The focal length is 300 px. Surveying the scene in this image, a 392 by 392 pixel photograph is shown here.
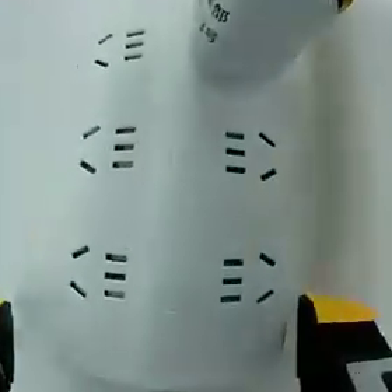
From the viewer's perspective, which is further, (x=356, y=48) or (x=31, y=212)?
(x=356, y=48)

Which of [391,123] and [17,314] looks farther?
[391,123]

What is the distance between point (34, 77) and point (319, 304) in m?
0.173

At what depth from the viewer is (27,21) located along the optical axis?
14.1 cm

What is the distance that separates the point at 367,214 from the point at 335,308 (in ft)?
0.258

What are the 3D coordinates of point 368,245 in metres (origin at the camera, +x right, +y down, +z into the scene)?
(0.096, 0.029, 0.142)

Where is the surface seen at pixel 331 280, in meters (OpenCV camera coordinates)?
(0.070, 0.044, 0.136)

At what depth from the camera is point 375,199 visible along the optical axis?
5.77 inches

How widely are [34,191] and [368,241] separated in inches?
6.93

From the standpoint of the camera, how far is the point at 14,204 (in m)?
0.126

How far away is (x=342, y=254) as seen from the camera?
0.139 meters

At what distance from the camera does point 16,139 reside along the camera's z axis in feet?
0.429

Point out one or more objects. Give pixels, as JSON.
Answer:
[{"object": "white power strip", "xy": [170, 221]}]

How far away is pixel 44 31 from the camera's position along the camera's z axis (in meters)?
0.140

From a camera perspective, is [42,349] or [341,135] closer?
[42,349]

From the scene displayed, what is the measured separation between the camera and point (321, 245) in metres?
0.138

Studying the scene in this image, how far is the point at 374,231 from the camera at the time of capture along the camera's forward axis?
14.4cm

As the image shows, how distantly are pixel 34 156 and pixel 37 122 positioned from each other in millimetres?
18
